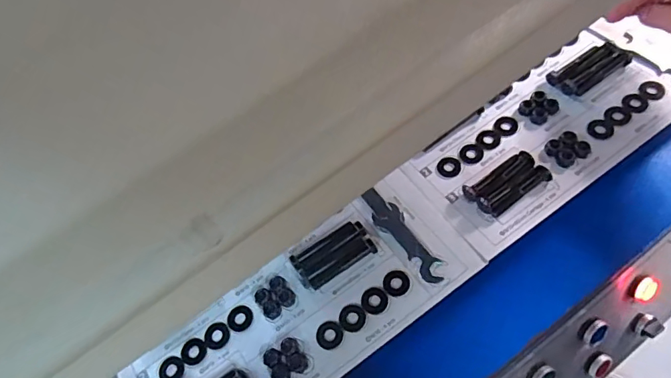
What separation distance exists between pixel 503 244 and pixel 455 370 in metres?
0.13

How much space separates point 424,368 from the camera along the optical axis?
1.507 feet

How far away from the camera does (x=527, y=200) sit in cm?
46.6

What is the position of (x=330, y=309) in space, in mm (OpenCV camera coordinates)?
(-5, 110, 447)

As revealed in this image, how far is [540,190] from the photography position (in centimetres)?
46.9

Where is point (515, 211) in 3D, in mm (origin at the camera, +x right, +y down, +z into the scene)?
(171, 21, 461)

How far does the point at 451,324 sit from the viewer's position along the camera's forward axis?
0.47 m

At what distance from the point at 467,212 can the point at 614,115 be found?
187 millimetres

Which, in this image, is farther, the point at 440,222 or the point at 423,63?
the point at 440,222

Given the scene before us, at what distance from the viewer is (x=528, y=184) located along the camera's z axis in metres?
0.47

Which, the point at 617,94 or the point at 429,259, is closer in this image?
the point at 429,259

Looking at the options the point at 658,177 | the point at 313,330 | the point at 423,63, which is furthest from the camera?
the point at 658,177

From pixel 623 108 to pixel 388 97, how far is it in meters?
0.47

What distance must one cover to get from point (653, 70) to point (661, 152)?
88 mm

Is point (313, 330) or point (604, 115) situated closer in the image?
point (313, 330)

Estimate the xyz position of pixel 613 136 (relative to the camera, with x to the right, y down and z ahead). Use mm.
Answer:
(278, -53, 487)

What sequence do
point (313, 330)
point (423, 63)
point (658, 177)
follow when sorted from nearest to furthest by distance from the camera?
point (423, 63) → point (313, 330) → point (658, 177)

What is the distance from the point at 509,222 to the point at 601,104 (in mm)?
170

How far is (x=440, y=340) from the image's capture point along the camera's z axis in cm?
46.5

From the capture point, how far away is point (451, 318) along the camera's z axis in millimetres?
467

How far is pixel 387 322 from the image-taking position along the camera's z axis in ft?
1.42

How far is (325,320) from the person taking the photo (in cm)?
44.1

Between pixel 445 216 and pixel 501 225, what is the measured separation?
52 mm
